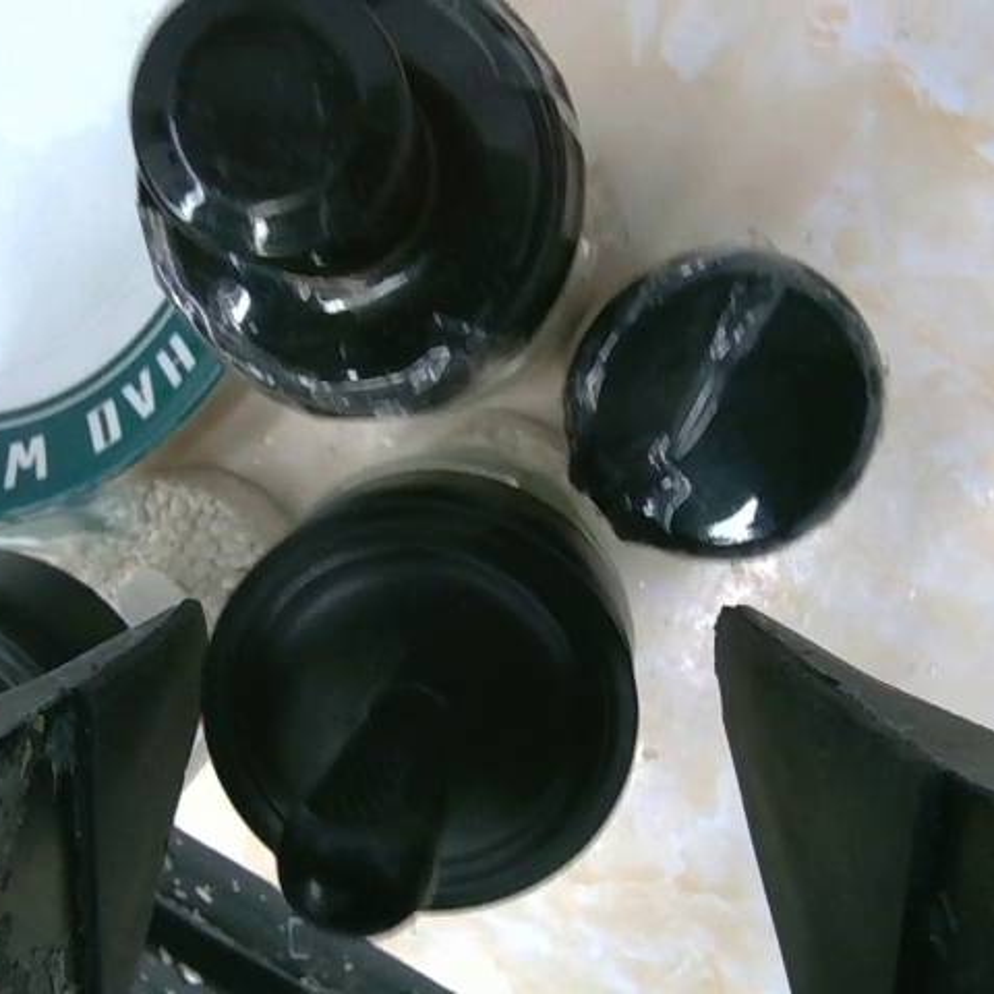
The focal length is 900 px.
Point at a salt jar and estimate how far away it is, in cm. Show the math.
Pixel: (419, 667)
Edges: (339, 491), (510, 895)
Apparent span = √((510 − 339)² + (895 − 491)²) = 439 px
Real span ≈ 6.3 cm
Depth = focal length × real span ÷ apparent span = 900 × 6.3 ÷ 439 = 12.9 cm
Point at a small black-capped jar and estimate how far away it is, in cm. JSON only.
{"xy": [363, 164], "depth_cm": 7.7}
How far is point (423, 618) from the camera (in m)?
0.12
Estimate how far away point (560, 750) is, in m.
0.12
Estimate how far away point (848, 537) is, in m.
0.22
